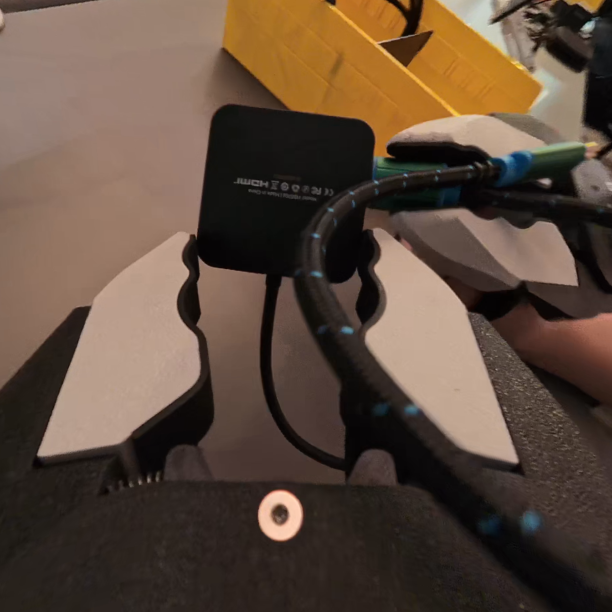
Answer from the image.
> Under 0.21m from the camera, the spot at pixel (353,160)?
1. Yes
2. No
1
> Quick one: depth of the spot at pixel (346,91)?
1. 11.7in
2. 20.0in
1
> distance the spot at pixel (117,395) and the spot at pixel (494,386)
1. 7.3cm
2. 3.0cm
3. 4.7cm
1
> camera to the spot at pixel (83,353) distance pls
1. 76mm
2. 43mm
1
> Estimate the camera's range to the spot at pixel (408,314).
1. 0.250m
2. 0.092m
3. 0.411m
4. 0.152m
2
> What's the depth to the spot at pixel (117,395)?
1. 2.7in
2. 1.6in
1
